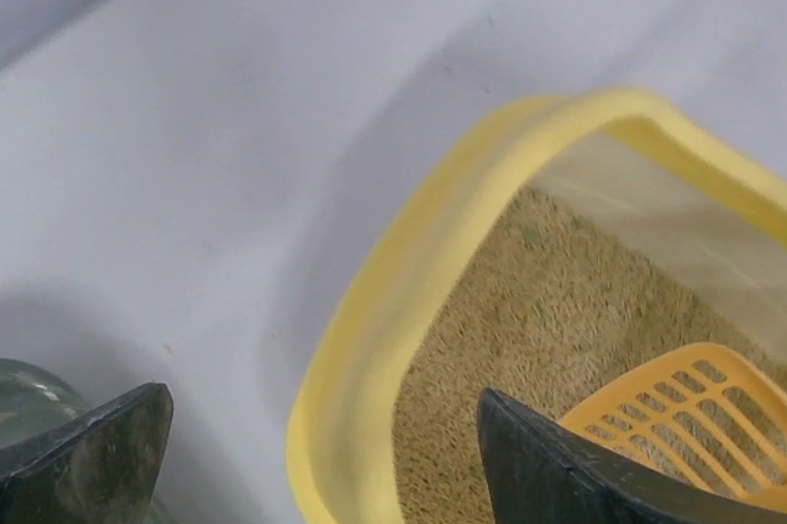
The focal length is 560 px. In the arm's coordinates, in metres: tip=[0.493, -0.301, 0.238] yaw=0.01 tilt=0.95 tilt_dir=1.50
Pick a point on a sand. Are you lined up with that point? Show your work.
Sand: pixel (555, 309)
Spot straight below the gripper: (322, 389)
Error right in the image ≈ 0.152 m
Error up in the image ≈ 0.048 m
Image right, in the arm's axes = (cos(yaw), sin(yaw)) = (cos(0.01), sin(0.01)) = (1.000, 0.010)
Image up, in the arm's axes = (-sin(yaw), cos(yaw)) = (-0.010, 1.000)
Move = error right × image right + error up × image up = 0.152 × (1.000, 0.010) + 0.048 × (-0.010, 1.000) = (0.152, 0.050) m
New position = tip + move = (0.493, -0.301) + (0.152, 0.050) = (0.645, -0.251) m
Distance to move = √(0.152² + 0.050²) = 0.160 m
Lined up (within 0.02 m)? 0.160 ≥ 0.02, so no
